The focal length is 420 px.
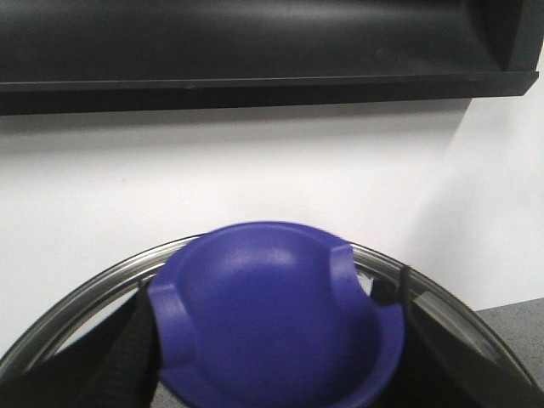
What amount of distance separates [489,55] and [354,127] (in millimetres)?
142

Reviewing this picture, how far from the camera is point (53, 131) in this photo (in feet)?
1.174

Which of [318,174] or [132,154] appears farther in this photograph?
[318,174]

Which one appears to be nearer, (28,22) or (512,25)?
(28,22)

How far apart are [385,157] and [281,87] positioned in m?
0.175

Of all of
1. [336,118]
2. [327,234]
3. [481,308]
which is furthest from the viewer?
[481,308]

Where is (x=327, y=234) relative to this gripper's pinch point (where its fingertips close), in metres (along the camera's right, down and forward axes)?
(0.017, -0.019, 0.010)

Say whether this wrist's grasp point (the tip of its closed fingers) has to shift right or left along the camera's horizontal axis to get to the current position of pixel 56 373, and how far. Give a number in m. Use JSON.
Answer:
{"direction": "left", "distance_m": 0.034}

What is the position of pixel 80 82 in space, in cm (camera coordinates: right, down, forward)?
(-13.0, -7.1, 28.7)

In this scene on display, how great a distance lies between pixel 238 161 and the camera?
0.412 metres

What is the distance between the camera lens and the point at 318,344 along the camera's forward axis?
0.351 ft

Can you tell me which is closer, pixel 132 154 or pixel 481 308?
pixel 132 154

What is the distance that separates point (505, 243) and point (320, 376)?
522 mm

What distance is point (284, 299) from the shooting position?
0.118m

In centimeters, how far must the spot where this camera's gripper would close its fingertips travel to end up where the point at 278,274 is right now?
1.0

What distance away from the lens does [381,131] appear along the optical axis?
0.447 metres

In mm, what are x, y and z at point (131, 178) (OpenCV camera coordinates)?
(-130, -8, 388)

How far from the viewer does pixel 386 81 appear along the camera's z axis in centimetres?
35.7

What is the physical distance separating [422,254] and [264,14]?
1.077ft

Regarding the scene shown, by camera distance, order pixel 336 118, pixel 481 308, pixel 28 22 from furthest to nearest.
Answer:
pixel 481 308, pixel 336 118, pixel 28 22

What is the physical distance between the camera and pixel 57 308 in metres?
0.157

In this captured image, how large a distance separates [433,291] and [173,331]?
0.369ft

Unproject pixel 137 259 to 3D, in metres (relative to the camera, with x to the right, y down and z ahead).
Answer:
(-0.057, 0.031, 0.178)

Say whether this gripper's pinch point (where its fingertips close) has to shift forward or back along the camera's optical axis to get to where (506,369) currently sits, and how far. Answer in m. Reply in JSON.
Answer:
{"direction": "forward", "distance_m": 0.026}

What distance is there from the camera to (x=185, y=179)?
403 mm

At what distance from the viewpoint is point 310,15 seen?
1.205ft

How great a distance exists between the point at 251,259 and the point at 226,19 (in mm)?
272
